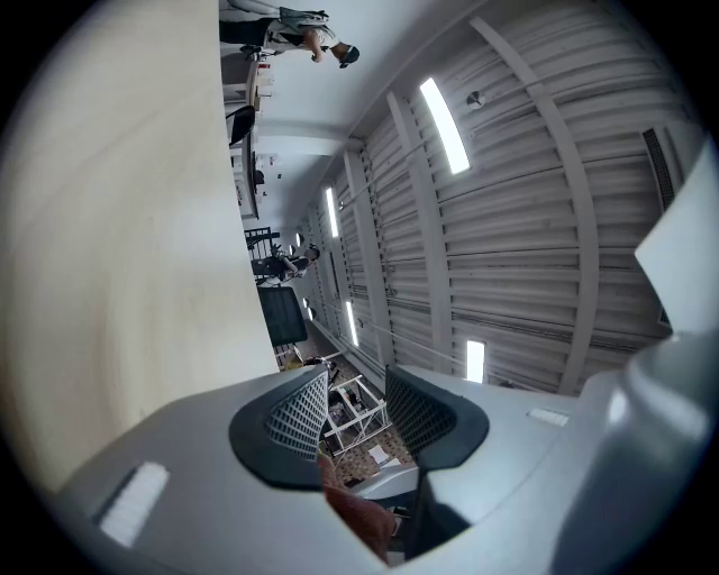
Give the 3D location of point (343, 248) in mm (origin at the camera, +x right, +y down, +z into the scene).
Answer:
(-464, -1003, 4805)

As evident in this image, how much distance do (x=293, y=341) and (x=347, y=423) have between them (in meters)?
2.046

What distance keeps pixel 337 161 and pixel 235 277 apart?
4.703 meters

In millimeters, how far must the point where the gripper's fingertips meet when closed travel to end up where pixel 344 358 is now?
5428

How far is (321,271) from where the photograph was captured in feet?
15.826

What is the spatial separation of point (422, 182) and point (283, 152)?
2.811 metres

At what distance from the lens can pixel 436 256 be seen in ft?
7.364

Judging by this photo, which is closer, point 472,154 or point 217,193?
point 217,193

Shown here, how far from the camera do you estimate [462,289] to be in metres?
2.156

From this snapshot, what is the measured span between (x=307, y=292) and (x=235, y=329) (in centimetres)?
482.2

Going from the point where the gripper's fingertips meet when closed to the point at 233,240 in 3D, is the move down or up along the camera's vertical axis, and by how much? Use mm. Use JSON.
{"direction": "up", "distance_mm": 151}

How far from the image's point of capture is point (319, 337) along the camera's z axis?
4.989m

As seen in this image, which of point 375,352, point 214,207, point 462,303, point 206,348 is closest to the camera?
point 206,348

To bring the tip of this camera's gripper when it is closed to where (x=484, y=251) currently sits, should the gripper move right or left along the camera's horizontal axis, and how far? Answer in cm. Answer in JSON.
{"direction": "right", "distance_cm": 151.8}

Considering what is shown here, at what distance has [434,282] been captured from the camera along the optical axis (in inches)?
88.98

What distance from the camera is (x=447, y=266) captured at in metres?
2.299

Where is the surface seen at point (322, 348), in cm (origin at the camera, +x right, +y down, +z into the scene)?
(-107.3, 193.1, 476.7)

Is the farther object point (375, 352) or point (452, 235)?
point (375, 352)

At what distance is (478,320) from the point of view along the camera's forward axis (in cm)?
200.9

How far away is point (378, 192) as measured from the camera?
128.46 inches

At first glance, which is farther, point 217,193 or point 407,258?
point 407,258

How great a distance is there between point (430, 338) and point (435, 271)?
1.324 m

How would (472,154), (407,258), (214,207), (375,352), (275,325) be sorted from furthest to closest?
(375,352)
(407,258)
(472,154)
(275,325)
(214,207)

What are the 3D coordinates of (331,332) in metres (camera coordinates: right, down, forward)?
(-0.849, 1.539, 5.109)

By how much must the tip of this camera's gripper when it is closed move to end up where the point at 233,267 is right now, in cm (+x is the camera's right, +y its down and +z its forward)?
(-27.4, -8.7, 20.0)

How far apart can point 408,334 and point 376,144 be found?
13.132ft

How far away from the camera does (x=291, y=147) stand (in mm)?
2711
